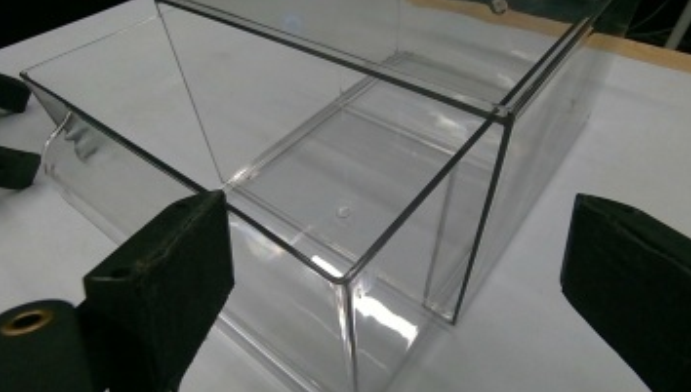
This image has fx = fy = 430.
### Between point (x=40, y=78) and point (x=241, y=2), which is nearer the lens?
point (x=40, y=78)

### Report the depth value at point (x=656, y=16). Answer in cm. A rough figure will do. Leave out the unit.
172

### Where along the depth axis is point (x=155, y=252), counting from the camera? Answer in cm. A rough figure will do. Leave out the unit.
7

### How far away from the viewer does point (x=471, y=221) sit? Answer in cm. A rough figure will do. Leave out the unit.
13

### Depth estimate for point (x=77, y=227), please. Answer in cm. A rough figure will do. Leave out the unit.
24

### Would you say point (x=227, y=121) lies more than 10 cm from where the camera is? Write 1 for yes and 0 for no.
1

